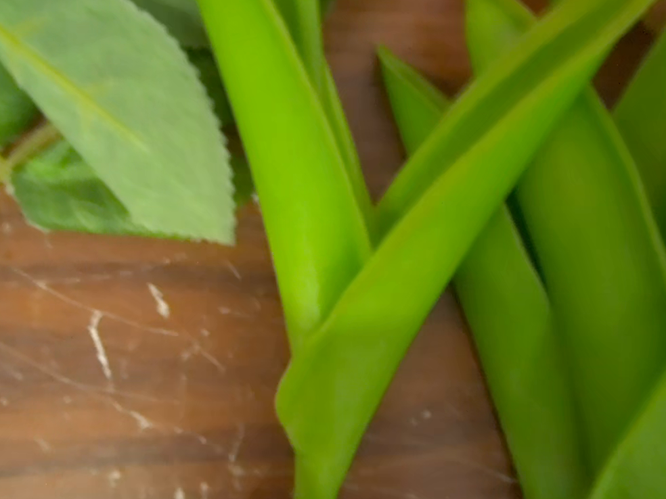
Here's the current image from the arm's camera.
Q1. Depth check: which is nearer the camera, the point at (x=40, y=103) or the point at (x=513, y=216)?
A1. Between the point at (x=40, y=103) and the point at (x=513, y=216), the one that comes first in depth is the point at (x=40, y=103).

Q2. I'd like the distance from the camera to the point at (x=639, y=201). Measure in m.
A2. The distance between the camera and the point at (x=639, y=201) comes out to 0.087 m.

Q3. What's the distance from my viewpoint to the point at (x=174, y=197) in m?
A3. The camera is separated from the point at (x=174, y=197) by 0.086 m.

Q4. Determine the distance from the point at (x=230, y=214) to the point at (x=40, y=103). Measure in m.
A4. The distance separating the point at (x=230, y=214) and the point at (x=40, y=103) is roughly 0.040 m.

Q5. Work out how far the point at (x=77, y=1) is from the point at (x=174, y=197). Measure in m.
A5. As the crow flies, the point at (x=77, y=1) to the point at (x=174, y=197) is 0.037 m.

Q6. how far away is the point at (x=230, y=214) from the camera in this shot
Measure in m.
A6. The point at (x=230, y=214) appears at a camera distance of 0.087 m.

